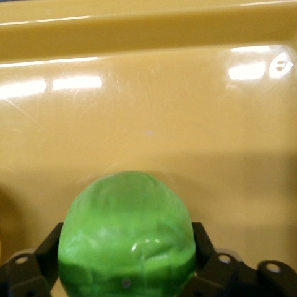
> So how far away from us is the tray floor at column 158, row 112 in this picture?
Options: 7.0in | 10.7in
7.0in
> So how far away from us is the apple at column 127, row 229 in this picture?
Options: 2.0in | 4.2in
4.2in
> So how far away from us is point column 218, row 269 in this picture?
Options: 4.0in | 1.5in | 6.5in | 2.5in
4.0in
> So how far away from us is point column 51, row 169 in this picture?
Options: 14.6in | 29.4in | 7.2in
7.2in
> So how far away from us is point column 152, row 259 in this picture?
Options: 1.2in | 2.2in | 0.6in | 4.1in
4.1in
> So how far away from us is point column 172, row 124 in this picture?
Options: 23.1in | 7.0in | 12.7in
7.0in
